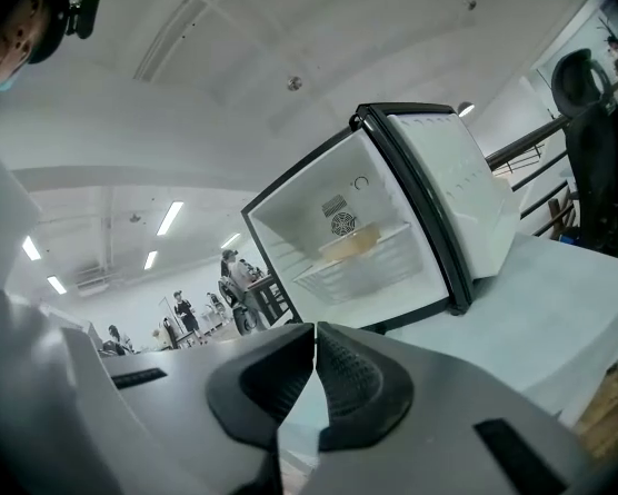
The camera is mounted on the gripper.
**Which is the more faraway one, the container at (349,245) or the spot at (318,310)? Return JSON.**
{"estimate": "spot at (318,310)"}

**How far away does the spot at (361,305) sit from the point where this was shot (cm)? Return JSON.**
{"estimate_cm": 48.4}

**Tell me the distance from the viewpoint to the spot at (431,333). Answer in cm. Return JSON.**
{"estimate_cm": 28.7}

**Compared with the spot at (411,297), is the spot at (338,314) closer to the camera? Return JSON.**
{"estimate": false}

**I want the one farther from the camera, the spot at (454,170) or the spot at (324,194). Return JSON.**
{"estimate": "spot at (324,194)"}

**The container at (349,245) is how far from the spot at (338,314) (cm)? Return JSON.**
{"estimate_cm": 24.5}

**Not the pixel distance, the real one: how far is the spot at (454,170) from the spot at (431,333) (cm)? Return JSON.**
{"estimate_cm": 35.7}

